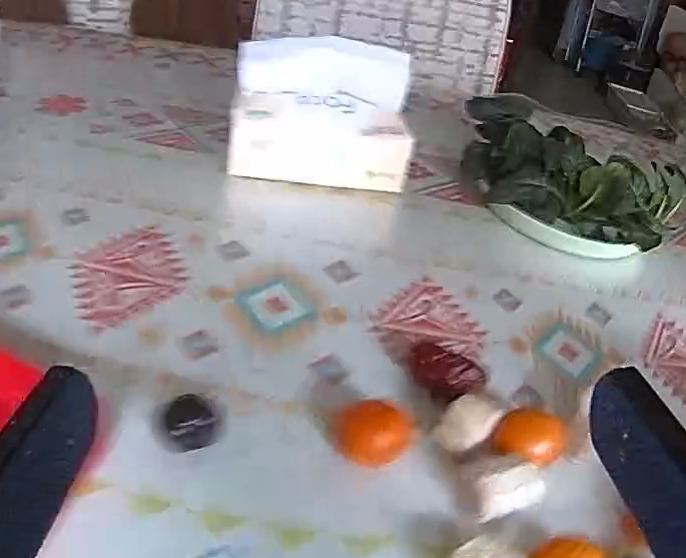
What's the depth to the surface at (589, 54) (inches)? 141.0 in
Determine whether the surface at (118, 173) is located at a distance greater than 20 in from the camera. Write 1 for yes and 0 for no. 0
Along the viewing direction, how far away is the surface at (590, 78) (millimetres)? 3621 mm
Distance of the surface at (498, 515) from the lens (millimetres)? 271 mm
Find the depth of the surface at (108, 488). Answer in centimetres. 24.5 cm
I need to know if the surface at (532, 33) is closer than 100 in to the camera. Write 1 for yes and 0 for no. 0
